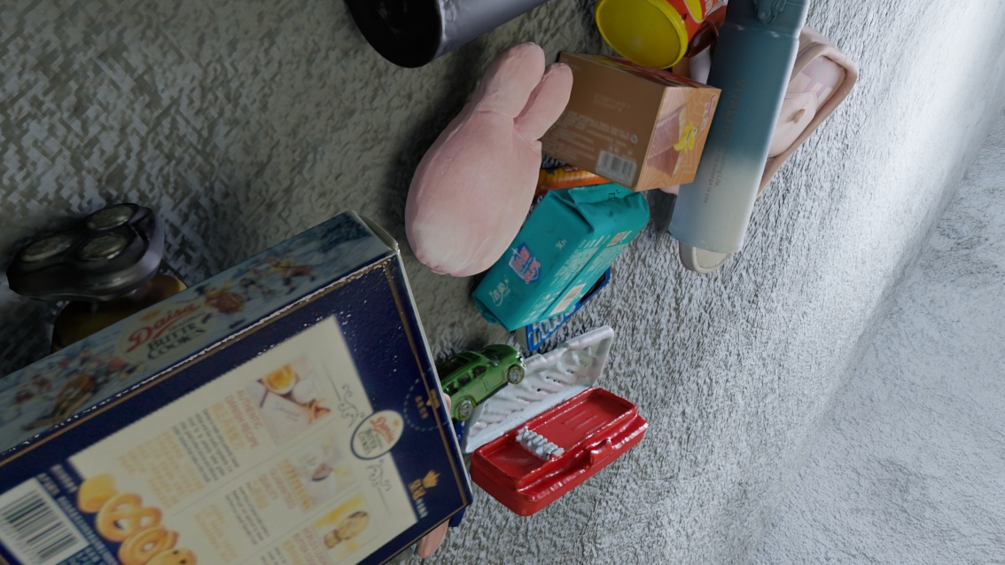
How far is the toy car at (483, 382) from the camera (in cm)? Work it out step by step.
Edges: (442, 389), (524, 367)
Actual size parallel to the image plane ~ 6.5 cm
Apparent size = sqrt((524 - 442)**2 + (389 - 367)**2) = 85 px
Focal length ~ 810 px
Distance from the camera = focal length * actual size / apparent size = 810 * 6.5 / 85 = 61.9 cm
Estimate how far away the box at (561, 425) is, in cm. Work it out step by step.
Edges: (466, 433), (614, 334)
Actual size parallel to the image plane ~ 16.1 cm
Apparent size = sqrt((614 - 466)**2 + (433 - 334)**2) = 178 px
Distance from the camera = focal length * actual size / apparent size = 810 * 16.1 / 178 = 73.3 cm
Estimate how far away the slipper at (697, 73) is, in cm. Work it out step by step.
Edges: (707, 18), (712, 271)
Actual size parallel to the image plane ~ 24.1 cm
Apparent size = sqrt((712 - 707)**2 + (271 - 18)**2) = 253 px
Distance from the camera = focal length * actual size / apparent size = 810 * 24.1 / 253 = 77.2 cm
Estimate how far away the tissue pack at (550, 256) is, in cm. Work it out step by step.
Edges: (617, 184), (495, 323)
Actual size parallel to the image plane ~ 13.9 cm
Apparent size = sqrt((617 - 495)**2 + (323 - 184)**2) = 185 px
Distance from the camera = focal length * actual size / apparent size = 810 * 13.9 / 185 = 60.9 cm
